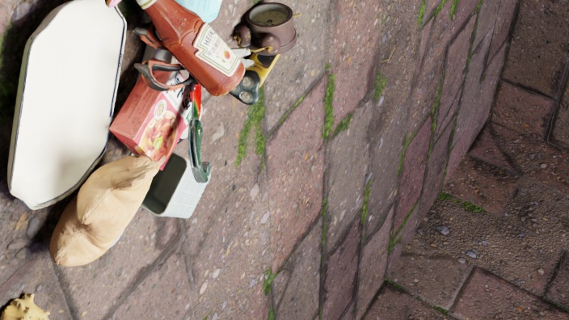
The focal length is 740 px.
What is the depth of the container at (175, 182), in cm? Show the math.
Edges: (187, 159), (159, 216)
Actual size ≈ 9.4 cm
Apparent size = √((187 - 159)² + (216 - 159)²) = 64 px
Depth = focal length × actual size / apparent size = 740 × 9.4 / 64 = 108.7 cm
